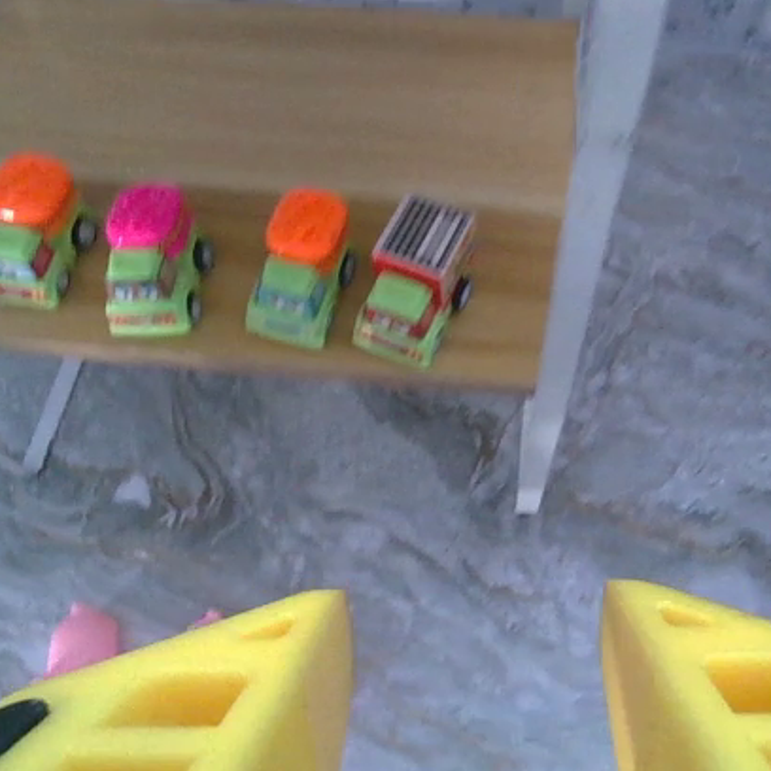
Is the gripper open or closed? It is open.
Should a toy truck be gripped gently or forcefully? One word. Gently
What is the true length of the grey-topped truck at 416,276, not its size in pixels? 5.5 centimeters
How far back from the lens is the grey-topped truck at 416,276? 24.9 centimeters
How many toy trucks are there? There are four toy trucks.
